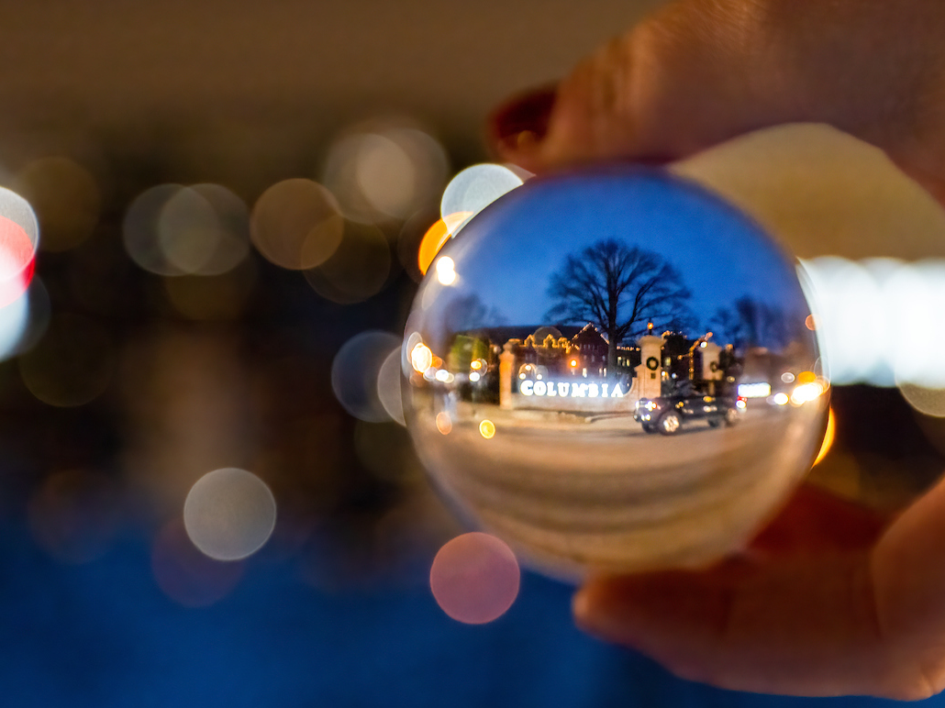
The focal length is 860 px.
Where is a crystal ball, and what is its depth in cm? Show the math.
Location: (613, 373)
Opposite edges: (415, 310), (820, 439)
Apparent size = sqrt((820 - 415)^2 + (439 - 310)^2) = 425 px
Real size: about 6.5 cm
Depth = focal length * real size / apparent size = 860 * 6.5 / 425 = 13.2 cm
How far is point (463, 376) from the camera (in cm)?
13.3
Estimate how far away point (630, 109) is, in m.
0.171
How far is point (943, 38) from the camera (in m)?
0.134
